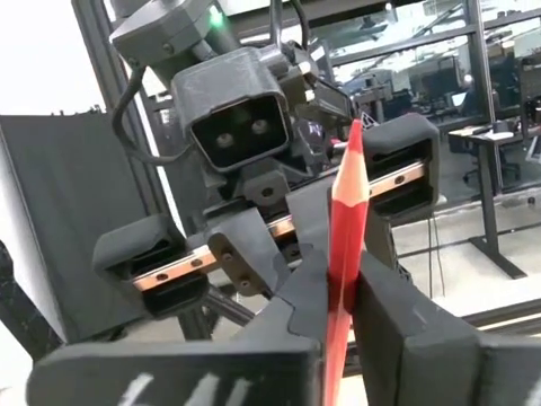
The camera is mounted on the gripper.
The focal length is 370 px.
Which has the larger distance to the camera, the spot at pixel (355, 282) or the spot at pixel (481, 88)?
the spot at pixel (481, 88)

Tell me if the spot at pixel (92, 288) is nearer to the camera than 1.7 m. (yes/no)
no

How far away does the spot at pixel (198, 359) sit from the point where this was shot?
0.03 m

